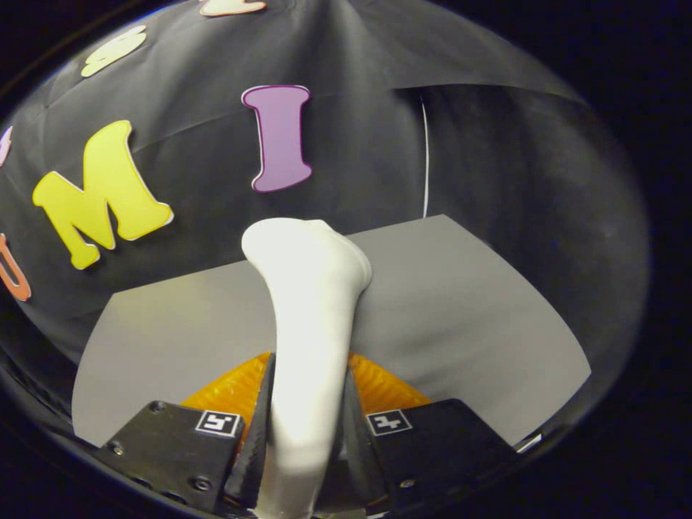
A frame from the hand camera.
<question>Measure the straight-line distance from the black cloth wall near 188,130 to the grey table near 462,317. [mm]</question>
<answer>540 mm.</answer>
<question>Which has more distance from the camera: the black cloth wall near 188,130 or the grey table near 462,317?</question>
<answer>The black cloth wall.</answer>
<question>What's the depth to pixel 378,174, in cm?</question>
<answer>50.8 cm.</answer>
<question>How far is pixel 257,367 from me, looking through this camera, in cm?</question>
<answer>10.9 cm.</answer>
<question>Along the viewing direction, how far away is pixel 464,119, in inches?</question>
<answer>12.5 in.</answer>
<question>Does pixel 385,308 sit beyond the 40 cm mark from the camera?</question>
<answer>No.</answer>
